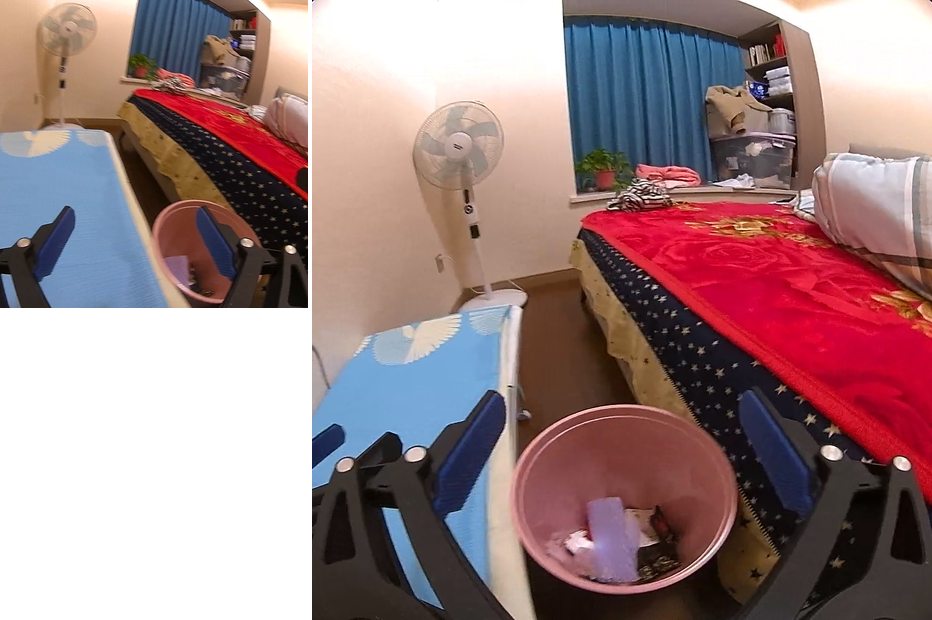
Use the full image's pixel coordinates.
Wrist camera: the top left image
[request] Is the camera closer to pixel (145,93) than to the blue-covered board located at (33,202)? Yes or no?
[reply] No.
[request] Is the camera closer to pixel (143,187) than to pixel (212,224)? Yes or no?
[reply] No.
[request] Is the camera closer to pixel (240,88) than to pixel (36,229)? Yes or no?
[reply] No.
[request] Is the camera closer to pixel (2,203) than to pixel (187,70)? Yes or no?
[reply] Yes.
